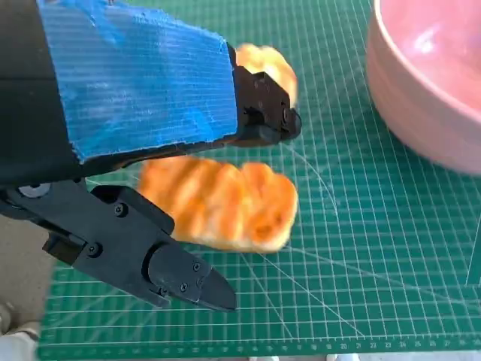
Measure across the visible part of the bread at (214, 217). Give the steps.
Actual span ≈ 5.5 cm
Edges: (212, 248), (220, 162)
Span in the image = √((220 − 212)² + (248 − 162)²) = 86 px
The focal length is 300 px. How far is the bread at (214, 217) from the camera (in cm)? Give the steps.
Depth = focal length × actual span / span in the image = 300 × 5.5 / 86 = 19.2 cm
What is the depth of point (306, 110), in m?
0.268
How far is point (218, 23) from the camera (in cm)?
31.8
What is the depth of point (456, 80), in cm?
26.4
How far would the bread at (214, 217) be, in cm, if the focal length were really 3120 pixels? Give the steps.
Depth = focal length × actual span / span in the image = 3120 × 5.5 / 86 = 199.5 cm
